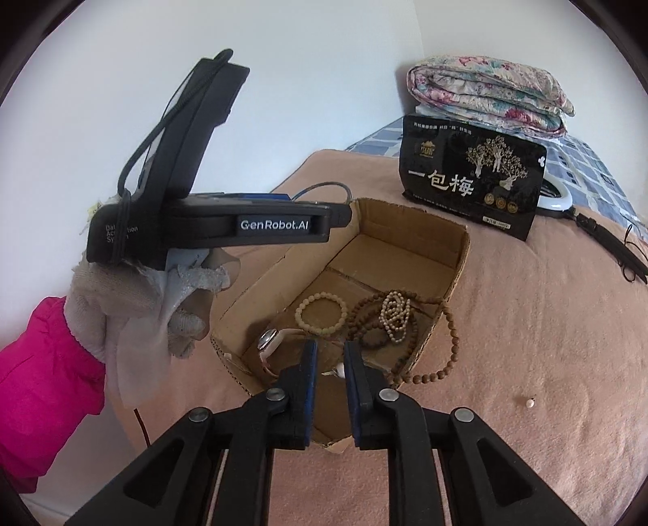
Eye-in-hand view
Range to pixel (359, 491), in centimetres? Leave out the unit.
15.8

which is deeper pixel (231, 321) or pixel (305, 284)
pixel (305, 284)

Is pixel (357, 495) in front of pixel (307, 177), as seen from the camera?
yep

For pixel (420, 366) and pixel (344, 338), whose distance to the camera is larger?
pixel (344, 338)

